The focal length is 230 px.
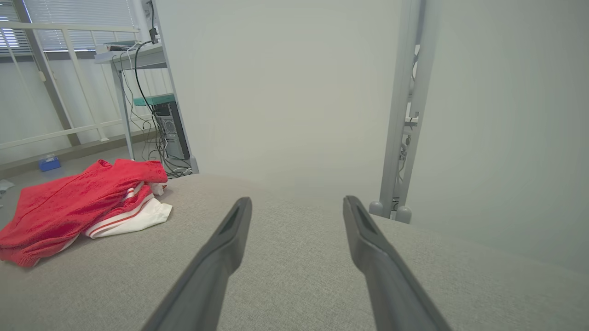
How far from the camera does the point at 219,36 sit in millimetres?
766

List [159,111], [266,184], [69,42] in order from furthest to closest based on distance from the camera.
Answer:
[69,42] → [159,111] → [266,184]

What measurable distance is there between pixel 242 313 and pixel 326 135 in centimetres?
54.4

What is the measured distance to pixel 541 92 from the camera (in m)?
0.391

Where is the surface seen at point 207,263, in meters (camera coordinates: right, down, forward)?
(-0.027, 0.025, 0.072)

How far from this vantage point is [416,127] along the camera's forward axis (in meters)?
0.540

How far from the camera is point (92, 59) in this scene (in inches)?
85.47

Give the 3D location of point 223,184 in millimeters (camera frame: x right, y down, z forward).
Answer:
(-171, 1, 555)

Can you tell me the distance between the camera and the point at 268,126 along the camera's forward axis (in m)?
0.796

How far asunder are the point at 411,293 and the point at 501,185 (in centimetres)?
59.4

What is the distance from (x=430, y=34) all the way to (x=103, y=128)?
119.28 inches

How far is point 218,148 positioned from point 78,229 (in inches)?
27.98

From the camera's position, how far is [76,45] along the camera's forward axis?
2.031m

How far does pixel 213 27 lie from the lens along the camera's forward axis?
766 millimetres

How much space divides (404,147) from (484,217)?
246 mm

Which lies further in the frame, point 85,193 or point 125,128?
point 125,128

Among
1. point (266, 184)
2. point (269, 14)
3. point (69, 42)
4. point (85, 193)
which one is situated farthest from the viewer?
point (69, 42)

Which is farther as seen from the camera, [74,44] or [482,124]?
[74,44]

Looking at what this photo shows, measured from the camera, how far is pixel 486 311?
22.0 centimetres

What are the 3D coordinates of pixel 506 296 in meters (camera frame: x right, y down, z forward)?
(0.230, 0.122, 0.235)

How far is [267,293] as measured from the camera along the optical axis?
0.250 m

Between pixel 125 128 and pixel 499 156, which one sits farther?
pixel 125 128

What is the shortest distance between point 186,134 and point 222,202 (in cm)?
83.1
